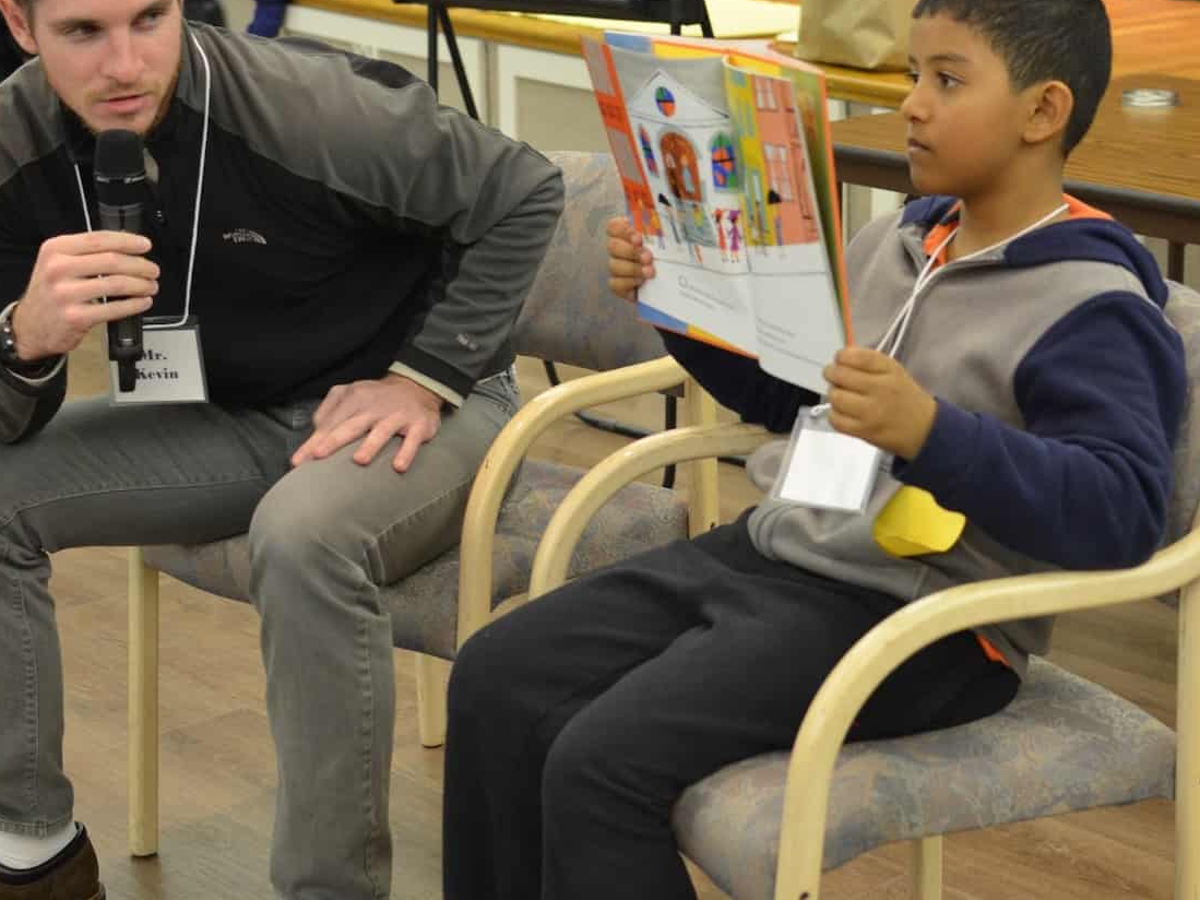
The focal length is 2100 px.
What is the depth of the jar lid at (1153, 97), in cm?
293.0
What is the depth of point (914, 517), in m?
1.415
